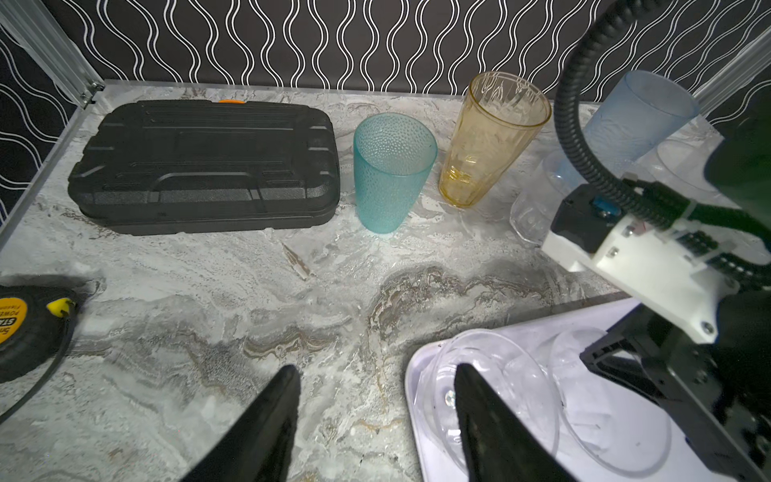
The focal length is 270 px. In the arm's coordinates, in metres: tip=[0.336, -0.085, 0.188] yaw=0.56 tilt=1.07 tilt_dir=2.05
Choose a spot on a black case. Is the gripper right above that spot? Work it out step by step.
Black case: at (191, 166)
Going straight down, the gripper lands at: (353, 406)
Error right in the image ≈ -0.173 m
Error up in the image ≈ 0.186 m
Image right, in the arm's axes = (cos(yaw), sin(yaw)) = (cos(0.56), sin(0.56)) = (0.847, 0.531)
Image up, in the arm's axes = (-sin(yaw), cos(yaw)) = (-0.531, 0.847)
Move = error right × image right + error up × image up = -0.173 × (0.847, 0.531) + 0.186 × (-0.531, 0.847) = (-0.245, 0.066) m
Target = tip + move = (0.336, -0.085) + (-0.245, 0.066) = (0.091, -0.019) m
Distance to move = √((-0.245)² + 0.066²) = 0.254 m
Lined up (within 0.02 m)? 0.254 ≥ 0.02, so no
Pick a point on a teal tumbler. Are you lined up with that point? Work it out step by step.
Teal tumbler: at (394, 144)
Going straight down, the gripper lands at: (353, 406)
Error right in the image ≈ 0.029 m
Error up in the image ≈ 0.217 m
Image right, in the arm's axes = (cos(yaw), sin(yaw)) = (cos(0.56), sin(0.56)) = (0.847, 0.531)
Image up, in the arm's axes = (-sin(yaw), cos(yaw)) = (-0.531, 0.847)
Move = error right × image right + error up × image up = 0.029 × (0.847, 0.531) + 0.217 × (-0.531, 0.847) = (-0.091, 0.199) m
Target = tip + move = (0.336, -0.085) + (-0.091, 0.199) = (0.245, 0.114) m
Distance to move = √((-0.091)² + 0.199²) = 0.219 m
Lined up (within 0.02 m)? 0.219 ≥ 0.02, so no
